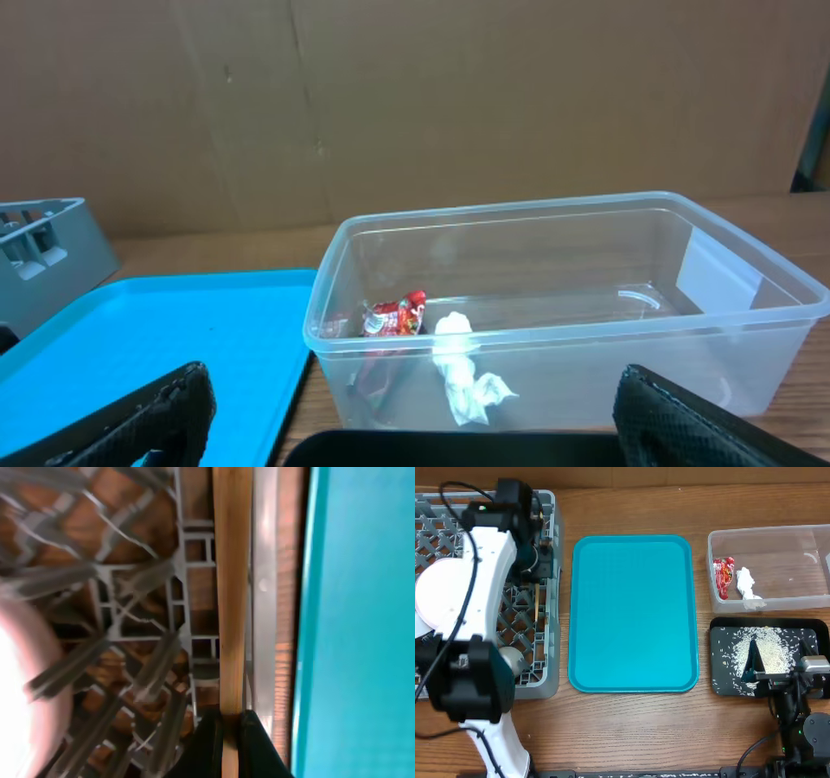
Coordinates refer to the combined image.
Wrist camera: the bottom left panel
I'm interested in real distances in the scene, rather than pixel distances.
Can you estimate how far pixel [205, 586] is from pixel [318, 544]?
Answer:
8.6 centimetres
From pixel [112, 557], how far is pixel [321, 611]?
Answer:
15.8 centimetres
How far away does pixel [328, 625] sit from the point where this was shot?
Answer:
21.3 centimetres
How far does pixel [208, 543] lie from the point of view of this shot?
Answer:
18.6 centimetres
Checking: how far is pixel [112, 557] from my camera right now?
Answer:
20.0 centimetres
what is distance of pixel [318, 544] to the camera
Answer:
19.4 centimetres
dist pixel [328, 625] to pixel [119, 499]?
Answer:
17.6 centimetres
